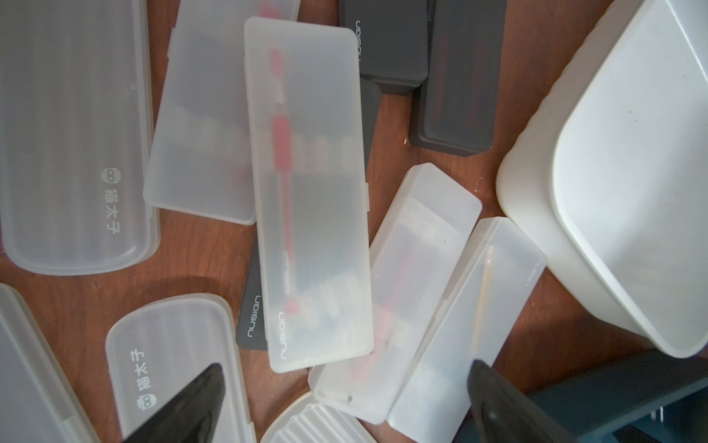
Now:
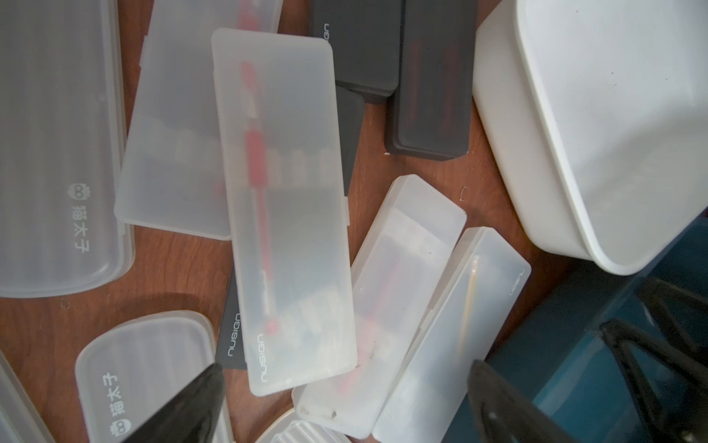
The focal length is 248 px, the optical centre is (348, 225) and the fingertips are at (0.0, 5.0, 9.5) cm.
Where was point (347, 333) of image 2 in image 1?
[365, 317]
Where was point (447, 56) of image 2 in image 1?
[473, 50]
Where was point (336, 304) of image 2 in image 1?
[354, 287]
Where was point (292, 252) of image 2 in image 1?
[312, 236]
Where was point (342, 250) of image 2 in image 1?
[361, 235]
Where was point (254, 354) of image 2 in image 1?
[275, 331]
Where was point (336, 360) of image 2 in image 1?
[352, 342]
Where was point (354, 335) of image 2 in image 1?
[371, 319]
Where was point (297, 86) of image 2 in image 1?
[321, 75]
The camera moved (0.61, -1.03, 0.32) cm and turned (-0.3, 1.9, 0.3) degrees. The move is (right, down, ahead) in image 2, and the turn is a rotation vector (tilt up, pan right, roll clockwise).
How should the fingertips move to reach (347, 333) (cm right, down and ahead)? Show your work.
Match in image 1: (365, 317)
Lens distortion: small, but non-square pixels can throw off triangulation
Depth by eye ≈ 16.4 cm
Right of the camera ≈ -0.1 cm
Down from the camera ≈ 6.7 cm
From the fingertips = (right, down, depth) − fingertips = (-0.1, 6.7, 16.4) − (0.0, 5.0, 9.5) = (-0.1, 1.7, 6.9) cm
If I closed now, would that point be between the fingertips? no
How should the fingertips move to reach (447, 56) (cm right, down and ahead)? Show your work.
Match in image 1: (473, 50)
Lens distortion: small, but non-square pixels can throw off triangulation
Depth by eye ≈ 20.9 cm
Right of the camera ≈ 8.3 cm
Down from the camera ≈ -13.4 cm
From the fingertips = (right, down, depth) − fingertips = (8.3, -13.4, 20.9) − (0.0, 5.0, 9.5) = (8.3, -18.4, 11.4) cm
If I closed now, would that point be between the fingertips? no
